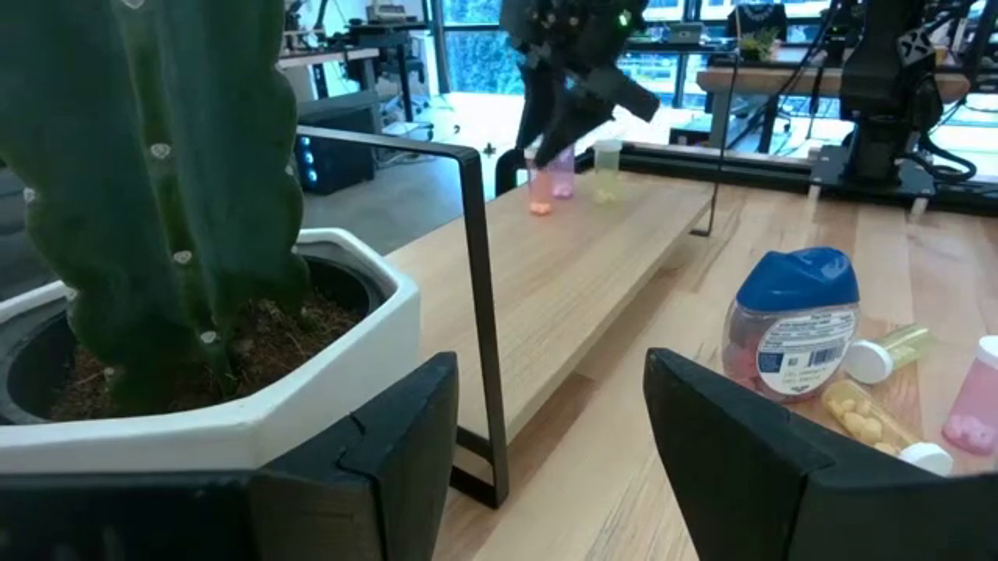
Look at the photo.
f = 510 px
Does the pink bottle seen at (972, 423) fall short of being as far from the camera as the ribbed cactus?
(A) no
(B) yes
A

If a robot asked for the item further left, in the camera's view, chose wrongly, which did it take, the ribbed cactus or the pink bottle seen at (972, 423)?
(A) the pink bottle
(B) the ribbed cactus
A

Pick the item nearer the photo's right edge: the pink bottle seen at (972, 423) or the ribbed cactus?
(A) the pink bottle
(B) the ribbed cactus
A

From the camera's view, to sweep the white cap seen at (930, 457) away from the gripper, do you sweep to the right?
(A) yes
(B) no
A

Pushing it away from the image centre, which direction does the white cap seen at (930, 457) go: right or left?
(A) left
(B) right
B

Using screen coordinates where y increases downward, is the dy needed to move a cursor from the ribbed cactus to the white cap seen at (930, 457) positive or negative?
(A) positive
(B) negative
A

